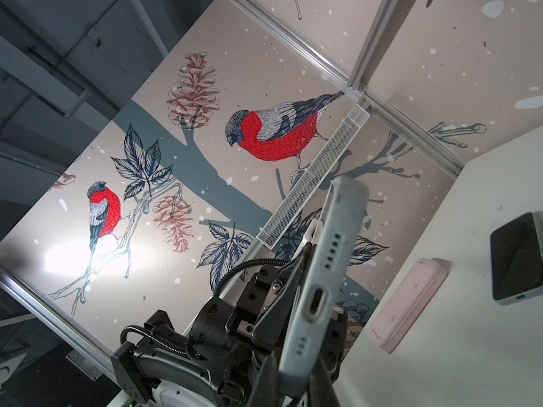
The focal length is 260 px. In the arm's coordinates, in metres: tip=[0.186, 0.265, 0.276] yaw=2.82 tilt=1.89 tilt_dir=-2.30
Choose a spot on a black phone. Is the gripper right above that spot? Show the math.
Black phone: at (519, 252)
Where the gripper would land: below the image
Error right in the image ≈ 0.235 m
Error up in the image ≈ 0.291 m
Image right, in the arm's axes = (cos(yaw), sin(yaw)) = (cos(2.82), sin(2.82)) = (-0.949, 0.316)
Image up, in the arm's axes = (-sin(yaw), cos(yaw)) = (-0.316, -0.949)
Move = error right × image right + error up × image up = 0.235 × (-0.949, 0.316) + 0.291 × (-0.316, -0.949) = (-0.315, -0.202) m
New position = tip + move = (0.186, 0.265) + (-0.315, -0.202) = (-0.129, 0.063) m
Length of the move = √((-0.315)² + (-0.202)²) = 0.374 m
Lined up (within 0.02 m)? 0.374 ≥ 0.02, so no
